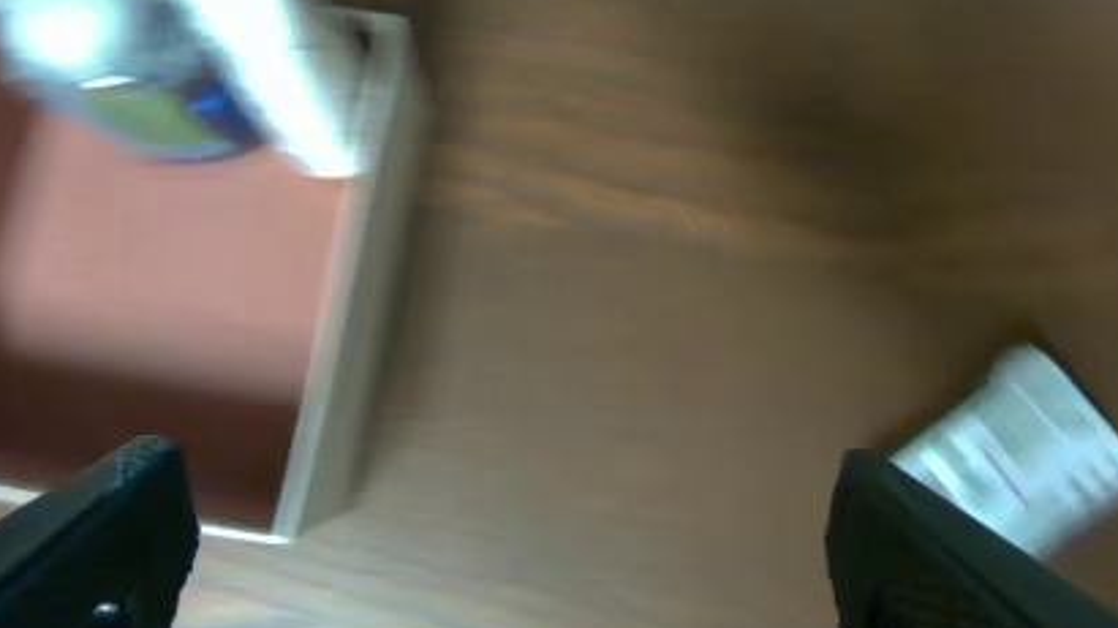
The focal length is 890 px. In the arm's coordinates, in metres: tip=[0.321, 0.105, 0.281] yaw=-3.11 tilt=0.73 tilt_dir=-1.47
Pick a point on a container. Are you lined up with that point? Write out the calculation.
Container: at (102, 308)
Going straight down, the gripper lands at: (542, 477)
Offset right in the image ≈ -0.200 m
Offset up in the image ≈ 0.070 m
Image right, in the arm's axes = (cos(yaw), sin(yaw)) = (cos(-3.11), sin(-3.11)) = (-1.000, -0.032)
Image up, in the arm's axes = (-sin(yaw), cos(yaw)) = (0.032, -1.000)
Move = offset right · image right + offset up · image up = -0.200 · (-1.000, -0.032) + 0.070 · (0.032, -1.000) = (0.202, -0.064) m
Target = tip + move = (0.321, 0.105) + (0.202, -0.064) = (0.523, 0.041) m
Distance to move = √(0.202² + (-0.064)²) = 0.212 m
Lined up (within 0.02 m)? 0.212 ≥ 0.02, so no
